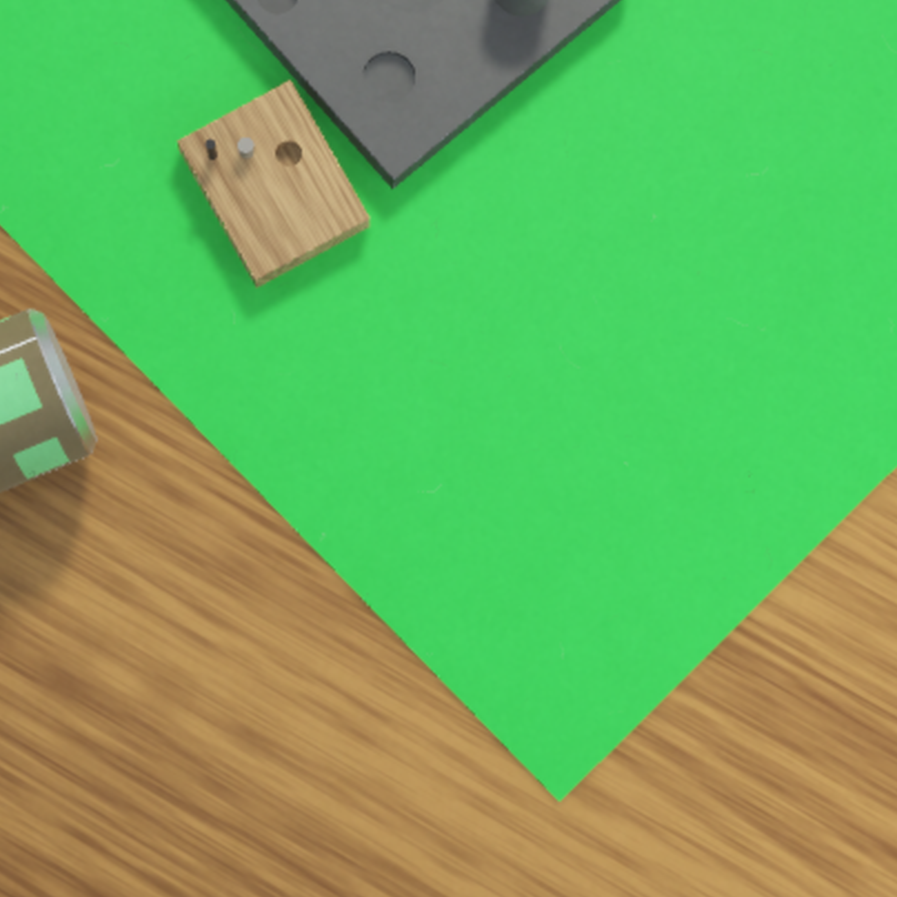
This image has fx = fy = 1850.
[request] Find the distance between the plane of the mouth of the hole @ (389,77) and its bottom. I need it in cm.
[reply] 0.4 centimeters.
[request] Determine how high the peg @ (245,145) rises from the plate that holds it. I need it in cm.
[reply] 0.9 centimeters.
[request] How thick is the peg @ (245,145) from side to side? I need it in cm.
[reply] 0.7 centimeters.
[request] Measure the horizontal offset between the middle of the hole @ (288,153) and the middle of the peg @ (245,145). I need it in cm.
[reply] 1.8 centimeters.
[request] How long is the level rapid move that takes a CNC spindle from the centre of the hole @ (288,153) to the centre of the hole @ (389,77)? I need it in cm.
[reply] 5.6 centimeters.
